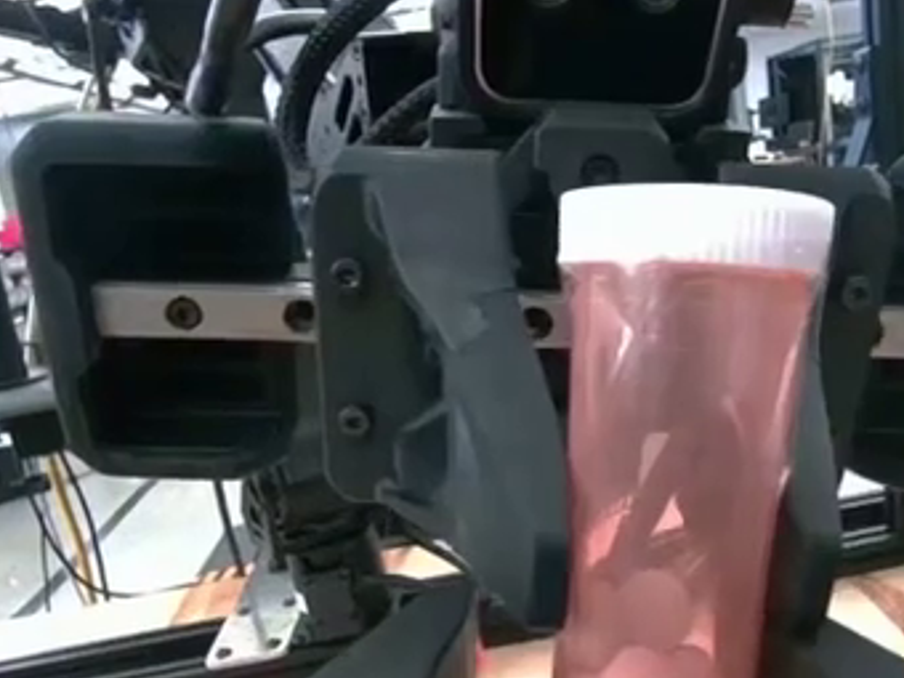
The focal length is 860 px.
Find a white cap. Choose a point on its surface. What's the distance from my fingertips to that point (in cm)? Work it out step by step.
Where the fingertips would meet: at (606, 613), depth ≈ 11.0 cm
White cap: at (639, 224), depth ≈ 7.5 cm
Forward = object depth - fingertip depth = 7.5 - 11.0 = -3.5 cm
Right of the fingertips ≈ 0.0 cm
Down from the fingertips ≈ -4.0 cm
Distance = √(forward² + right² + down²) = √((-3.5)² + 0.0² + (-4.0)²) = 5.3 cm
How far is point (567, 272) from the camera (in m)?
0.083
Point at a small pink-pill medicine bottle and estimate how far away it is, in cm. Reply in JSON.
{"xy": [692, 259], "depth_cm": 7.3}
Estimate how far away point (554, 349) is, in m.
0.151
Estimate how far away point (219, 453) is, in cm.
15.9
